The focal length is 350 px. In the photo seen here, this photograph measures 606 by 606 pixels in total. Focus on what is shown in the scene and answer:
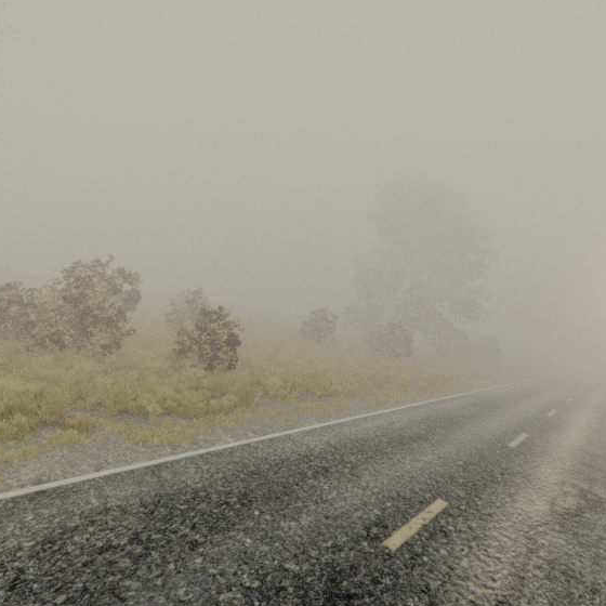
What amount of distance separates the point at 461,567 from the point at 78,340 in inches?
514

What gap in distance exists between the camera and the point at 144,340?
51.8 ft

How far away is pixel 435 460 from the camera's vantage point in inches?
312

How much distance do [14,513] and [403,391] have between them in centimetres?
1434

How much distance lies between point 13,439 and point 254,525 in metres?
4.71

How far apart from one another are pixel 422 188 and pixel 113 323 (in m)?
32.8

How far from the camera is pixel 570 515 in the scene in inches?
255

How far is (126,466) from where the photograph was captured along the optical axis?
5.78 m

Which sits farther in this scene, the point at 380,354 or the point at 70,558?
the point at 380,354

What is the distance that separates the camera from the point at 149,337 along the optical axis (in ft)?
56.5

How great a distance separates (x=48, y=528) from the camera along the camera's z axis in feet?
13.6

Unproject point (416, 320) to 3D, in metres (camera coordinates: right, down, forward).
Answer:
(10.92, 1.68, 32.95)

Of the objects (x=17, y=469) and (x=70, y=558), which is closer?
(x=70, y=558)

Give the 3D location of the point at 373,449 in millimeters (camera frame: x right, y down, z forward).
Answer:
(1640, 3339, 8018)

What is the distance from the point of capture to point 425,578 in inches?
167

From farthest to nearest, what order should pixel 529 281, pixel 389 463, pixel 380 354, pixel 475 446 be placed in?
pixel 529 281, pixel 380 354, pixel 475 446, pixel 389 463

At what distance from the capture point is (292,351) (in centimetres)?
2046

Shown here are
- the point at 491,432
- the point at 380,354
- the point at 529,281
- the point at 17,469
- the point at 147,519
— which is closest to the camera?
the point at 147,519

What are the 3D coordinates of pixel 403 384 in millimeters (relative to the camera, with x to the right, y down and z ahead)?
(4880, 3931, 16776)

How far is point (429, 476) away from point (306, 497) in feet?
9.54

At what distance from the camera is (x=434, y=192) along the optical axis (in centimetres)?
3479

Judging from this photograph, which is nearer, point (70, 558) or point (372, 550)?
point (70, 558)
